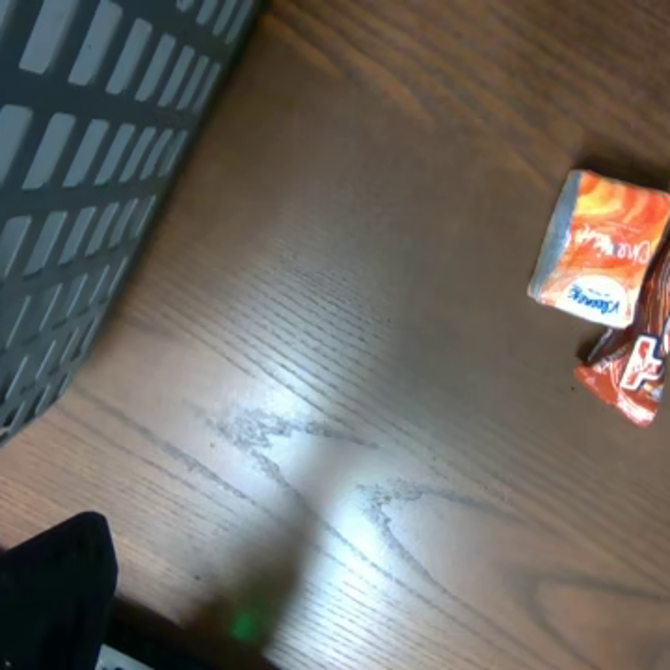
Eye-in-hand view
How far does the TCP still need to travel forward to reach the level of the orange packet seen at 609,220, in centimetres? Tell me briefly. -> About 23.3 cm.
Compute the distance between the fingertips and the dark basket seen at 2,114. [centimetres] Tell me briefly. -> Around 15.9 cm to the dark basket.
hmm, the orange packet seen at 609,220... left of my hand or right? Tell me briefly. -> The orange packet seen at 609,220? right.
